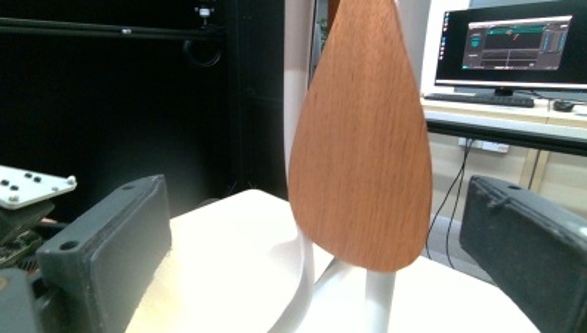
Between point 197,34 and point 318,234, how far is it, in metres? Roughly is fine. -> 1.37 metres
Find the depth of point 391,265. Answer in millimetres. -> 143 millimetres
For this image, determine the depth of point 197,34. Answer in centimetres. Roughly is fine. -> 133 centimetres
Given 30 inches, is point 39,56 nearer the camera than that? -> no
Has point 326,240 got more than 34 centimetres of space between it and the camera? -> no
